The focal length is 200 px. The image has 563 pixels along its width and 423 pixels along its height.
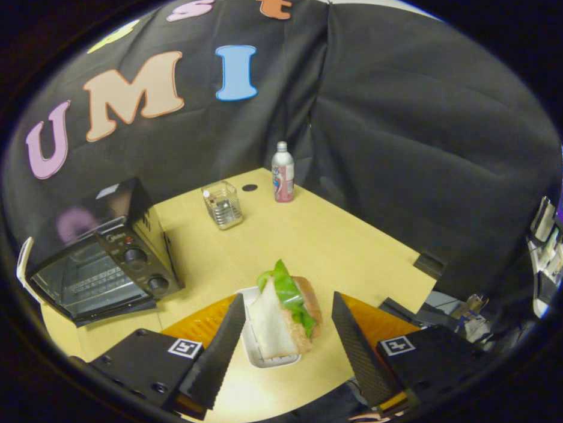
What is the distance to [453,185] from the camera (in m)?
0.48

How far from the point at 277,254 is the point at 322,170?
0.71 m

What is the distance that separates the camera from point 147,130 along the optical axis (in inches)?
19.37

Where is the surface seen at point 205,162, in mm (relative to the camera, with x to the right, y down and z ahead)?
(-290, -215, 695)

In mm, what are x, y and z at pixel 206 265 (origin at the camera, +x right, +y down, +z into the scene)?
(-159, 129, 382)

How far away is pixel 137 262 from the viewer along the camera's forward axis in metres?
0.21

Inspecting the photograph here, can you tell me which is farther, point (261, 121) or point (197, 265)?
point (261, 121)

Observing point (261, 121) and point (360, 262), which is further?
point (261, 121)

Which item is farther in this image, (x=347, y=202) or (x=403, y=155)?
(x=347, y=202)

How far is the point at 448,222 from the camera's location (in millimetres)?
532

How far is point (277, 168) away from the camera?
0.53 m

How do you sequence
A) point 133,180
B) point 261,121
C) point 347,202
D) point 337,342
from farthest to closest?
point 347,202, point 261,121, point 133,180, point 337,342

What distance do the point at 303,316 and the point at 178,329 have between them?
116 mm

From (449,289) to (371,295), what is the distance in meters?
0.70

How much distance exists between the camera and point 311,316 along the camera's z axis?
15.8 centimetres

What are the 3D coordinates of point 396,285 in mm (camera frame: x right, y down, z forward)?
(202, 149, 283)

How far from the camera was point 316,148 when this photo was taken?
0.94 meters

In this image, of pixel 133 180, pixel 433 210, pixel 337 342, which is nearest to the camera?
pixel 337 342

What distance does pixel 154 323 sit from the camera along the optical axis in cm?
24.2

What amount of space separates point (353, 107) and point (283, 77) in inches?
12.85

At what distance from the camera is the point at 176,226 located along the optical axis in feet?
1.73

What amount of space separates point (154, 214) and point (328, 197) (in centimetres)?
84.8

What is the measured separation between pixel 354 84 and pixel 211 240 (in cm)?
84.8
